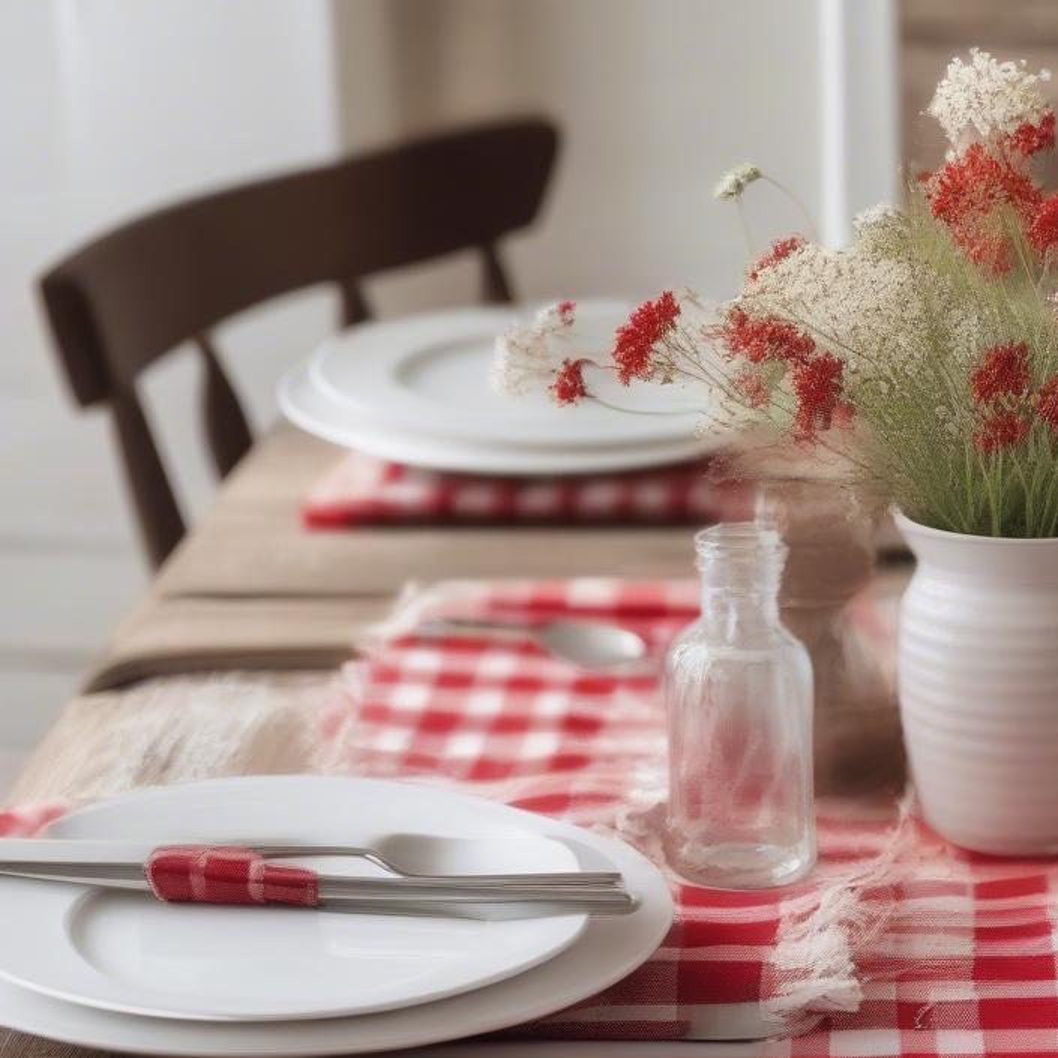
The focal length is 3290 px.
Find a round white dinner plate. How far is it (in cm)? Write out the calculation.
Pixel: (462, 449)
Edges: (284, 414), (703, 455)
Span in pixels = sqrt((703 - 284)^2 + (455 - 414)^2) = 421 px
Physical span: about 24.0 cm
Distance from the camera = focal length * physical span / span in pixels = 3290 * 24.0 / 421 = 187.6 cm
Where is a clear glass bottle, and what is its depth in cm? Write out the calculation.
Pixel: (740, 722)
Edges: (737, 525), (743, 889)
Span in pixels = sqrt((743 - 737)^2 + (889 - 525)^2) = 364 px
Physical span: about 15.7 cm
Distance from the camera = focal length * physical span / span in pixels = 3290 * 15.7 / 364 = 141.9 cm
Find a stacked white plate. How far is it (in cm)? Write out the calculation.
Pixel: (462, 407)
Edges: (284, 380), (706, 423)
Span in pixels = sqrt((706 - 284)^2 + (423 - 380)^2) = 424 px
Physical span: about 24.9 cm
Distance from the camera = focal length * physical span / span in pixels = 3290 * 24.9 / 424 = 193.2 cm
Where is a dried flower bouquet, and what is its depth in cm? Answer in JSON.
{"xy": [964, 333], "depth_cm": 137.5}
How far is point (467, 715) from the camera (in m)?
1.61
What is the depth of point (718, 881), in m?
1.42
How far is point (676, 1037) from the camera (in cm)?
130.0
